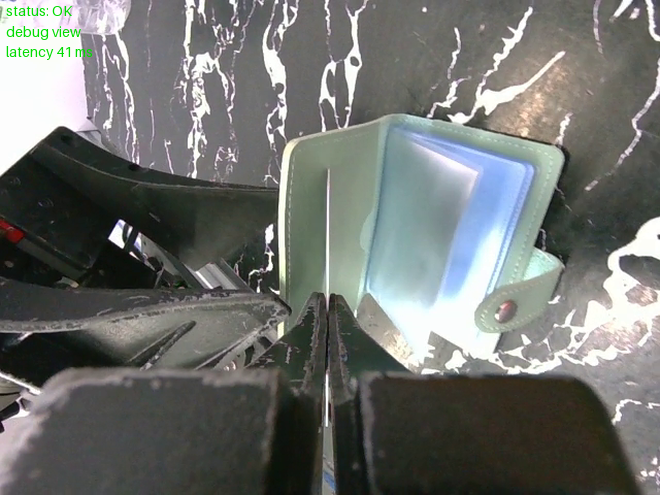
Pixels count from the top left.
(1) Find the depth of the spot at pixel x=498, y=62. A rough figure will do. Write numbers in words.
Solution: Sixteen centimetres
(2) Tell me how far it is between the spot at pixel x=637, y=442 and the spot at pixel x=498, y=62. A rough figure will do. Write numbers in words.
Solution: Seventeen centimetres
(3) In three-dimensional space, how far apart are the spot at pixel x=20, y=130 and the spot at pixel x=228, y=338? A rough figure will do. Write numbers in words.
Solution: Fifty-one centimetres
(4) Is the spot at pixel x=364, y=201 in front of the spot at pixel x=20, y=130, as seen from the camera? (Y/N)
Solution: Y
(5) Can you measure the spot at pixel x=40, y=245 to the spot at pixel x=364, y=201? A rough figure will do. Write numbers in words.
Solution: Fourteen centimetres
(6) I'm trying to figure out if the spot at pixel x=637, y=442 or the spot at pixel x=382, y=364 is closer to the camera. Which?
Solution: The spot at pixel x=382, y=364
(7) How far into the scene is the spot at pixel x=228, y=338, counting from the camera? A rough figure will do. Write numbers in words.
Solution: Sixteen centimetres
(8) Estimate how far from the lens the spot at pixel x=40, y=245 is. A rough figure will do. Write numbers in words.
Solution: Seventeen centimetres
